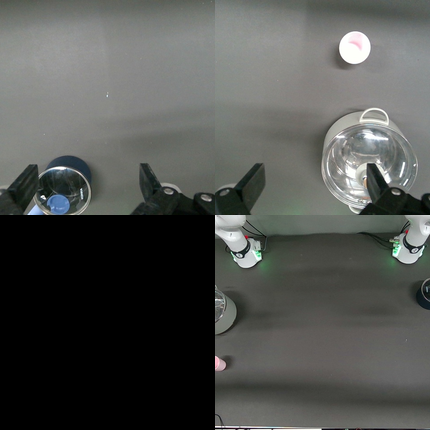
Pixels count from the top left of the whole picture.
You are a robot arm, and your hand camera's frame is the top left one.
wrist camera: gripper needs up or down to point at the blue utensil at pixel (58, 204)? down
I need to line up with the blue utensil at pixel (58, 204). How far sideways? left: 10.3 cm
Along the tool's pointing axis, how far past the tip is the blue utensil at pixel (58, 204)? 28.1 cm
